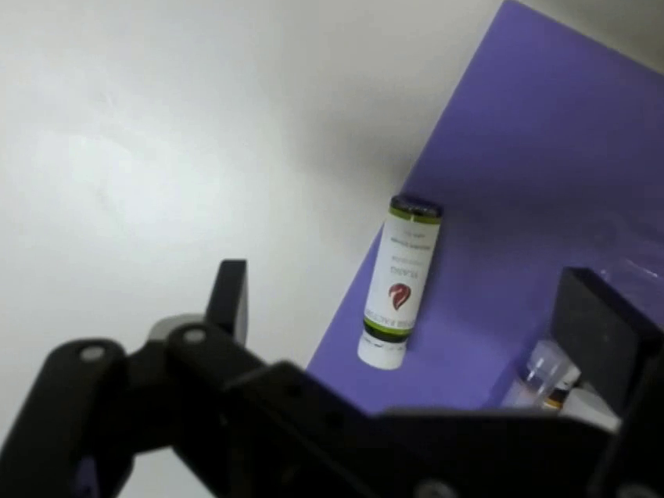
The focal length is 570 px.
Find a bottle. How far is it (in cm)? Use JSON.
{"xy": [397, 278], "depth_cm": 25.4}
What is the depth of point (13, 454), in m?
0.08
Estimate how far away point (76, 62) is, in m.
0.27
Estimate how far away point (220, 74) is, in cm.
26.4
